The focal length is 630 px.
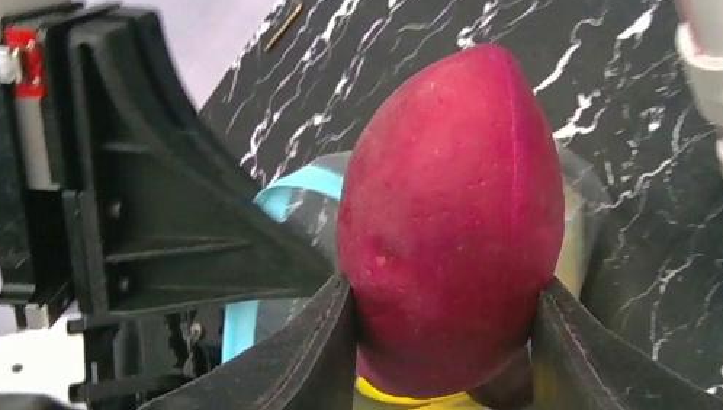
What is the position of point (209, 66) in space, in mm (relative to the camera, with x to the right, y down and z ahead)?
(-166, -155, 735)

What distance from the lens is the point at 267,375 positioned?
8.9 cm

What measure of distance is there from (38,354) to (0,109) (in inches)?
10.57

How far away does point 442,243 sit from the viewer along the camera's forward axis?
0.374 ft

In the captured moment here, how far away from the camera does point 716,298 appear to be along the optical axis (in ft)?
1.175

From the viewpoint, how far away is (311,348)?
101 mm

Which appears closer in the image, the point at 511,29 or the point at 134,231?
the point at 134,231

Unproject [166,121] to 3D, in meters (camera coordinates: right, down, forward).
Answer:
(-0.067, -0.029, 0.232)

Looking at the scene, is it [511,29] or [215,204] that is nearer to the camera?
[215,204]

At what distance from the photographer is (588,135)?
1.451 feet

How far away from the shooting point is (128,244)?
0.789 ft

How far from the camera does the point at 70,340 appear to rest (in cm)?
43.7

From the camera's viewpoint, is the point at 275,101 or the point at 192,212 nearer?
the point at 192,212

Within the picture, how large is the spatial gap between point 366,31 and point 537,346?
0.525 meters

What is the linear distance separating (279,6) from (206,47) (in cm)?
9.7

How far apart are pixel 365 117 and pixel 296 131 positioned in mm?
79

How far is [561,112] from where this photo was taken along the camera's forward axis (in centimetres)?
46.2
